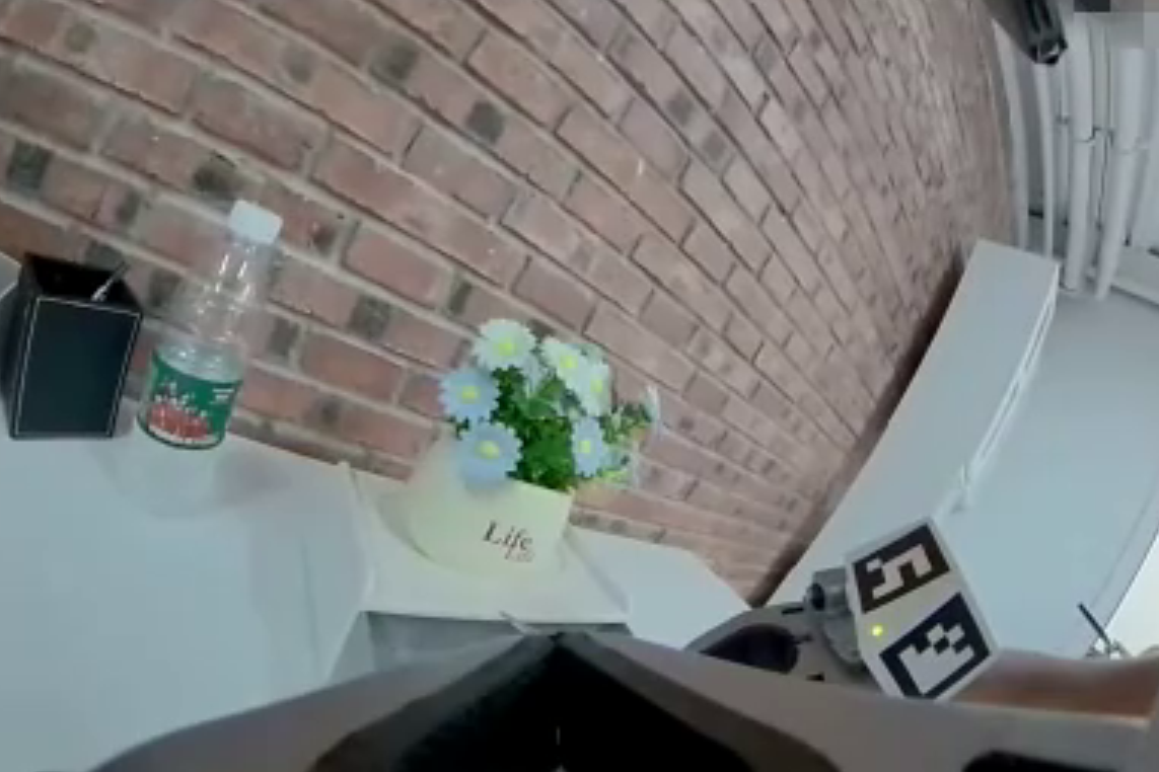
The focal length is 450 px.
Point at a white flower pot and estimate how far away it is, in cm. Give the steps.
Location: (506, 530)
Endpoints: (410, 486), (557, 552)
Apparent span = sqrt((557 - 410)^2 + (552 - 486)^2) = 161 px
Physical span: about 12.1 cm
Depth = focal length * physical span / apparent span = 450 * 12.1 / 161 = 33.8 cm
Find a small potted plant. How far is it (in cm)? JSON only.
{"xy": [539, 427], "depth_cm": 29.7}
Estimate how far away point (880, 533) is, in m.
1.056
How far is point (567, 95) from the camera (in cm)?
45.2
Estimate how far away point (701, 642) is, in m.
0.286
